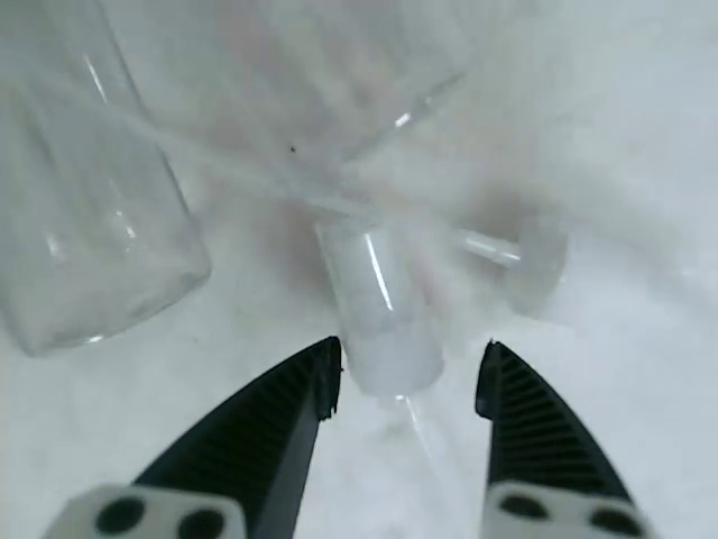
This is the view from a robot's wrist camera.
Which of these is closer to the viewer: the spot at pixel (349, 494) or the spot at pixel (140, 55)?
The spot at pixel (140, 55)
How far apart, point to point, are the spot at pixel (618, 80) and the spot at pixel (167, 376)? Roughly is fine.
15 cm
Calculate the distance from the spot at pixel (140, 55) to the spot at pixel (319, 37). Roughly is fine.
4 cm
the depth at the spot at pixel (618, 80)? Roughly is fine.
12 cm
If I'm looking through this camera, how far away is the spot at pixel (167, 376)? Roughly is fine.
16 cm
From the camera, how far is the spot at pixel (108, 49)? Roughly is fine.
12 cm
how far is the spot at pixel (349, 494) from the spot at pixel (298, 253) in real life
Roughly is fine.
9 cm
